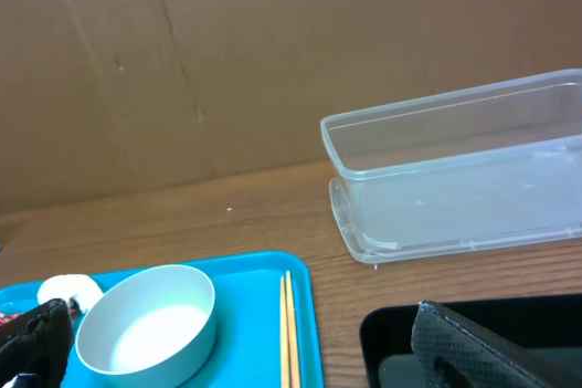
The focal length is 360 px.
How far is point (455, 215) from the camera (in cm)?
34.0
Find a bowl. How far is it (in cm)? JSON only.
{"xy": [145, 342], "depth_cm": 33.6}
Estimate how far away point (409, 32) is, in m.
0.519
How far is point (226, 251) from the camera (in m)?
0.450
